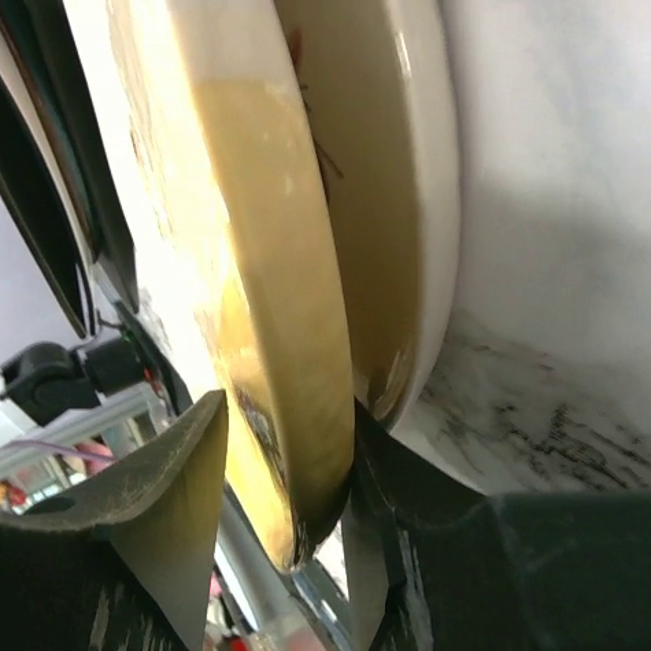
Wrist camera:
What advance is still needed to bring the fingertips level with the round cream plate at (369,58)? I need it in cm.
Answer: 0.7 cm
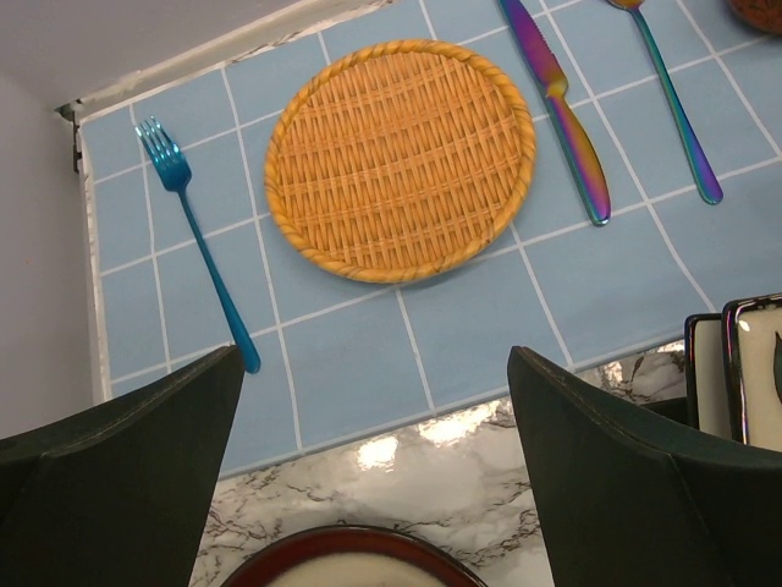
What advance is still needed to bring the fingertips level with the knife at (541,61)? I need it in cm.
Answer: 25.7 cm
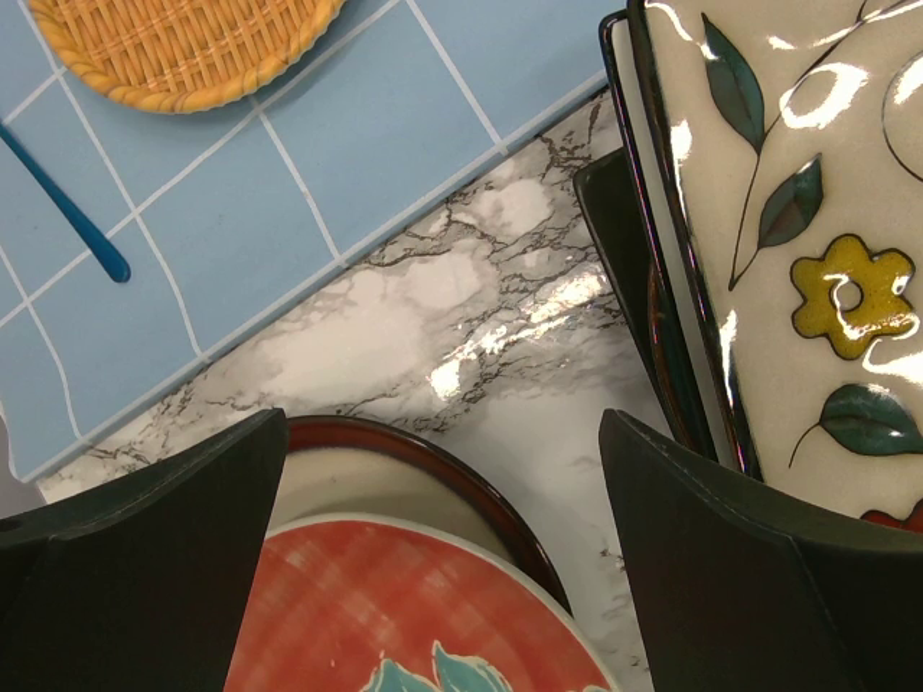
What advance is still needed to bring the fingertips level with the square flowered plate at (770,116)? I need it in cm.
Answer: 7.0 cm
